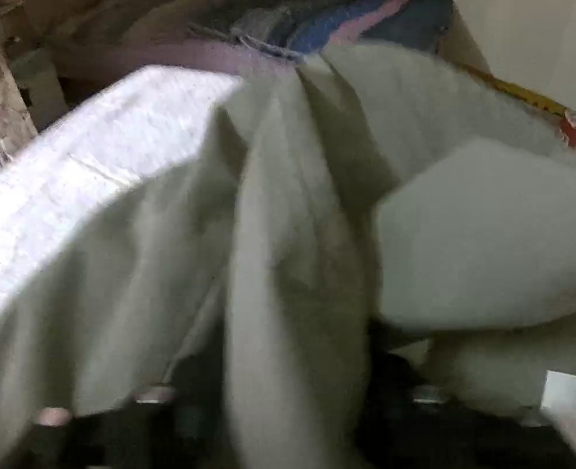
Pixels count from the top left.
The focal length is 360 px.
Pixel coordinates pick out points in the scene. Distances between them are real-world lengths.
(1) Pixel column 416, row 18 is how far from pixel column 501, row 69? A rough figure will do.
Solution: About 105 cm.
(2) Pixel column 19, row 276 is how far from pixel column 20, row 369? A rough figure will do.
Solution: About 14 cm.
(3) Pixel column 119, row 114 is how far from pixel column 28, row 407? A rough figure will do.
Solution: About 34 cm.
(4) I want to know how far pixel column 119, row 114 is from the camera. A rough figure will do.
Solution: About 35 cm.
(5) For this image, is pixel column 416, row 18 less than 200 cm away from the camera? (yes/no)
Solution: Yes.
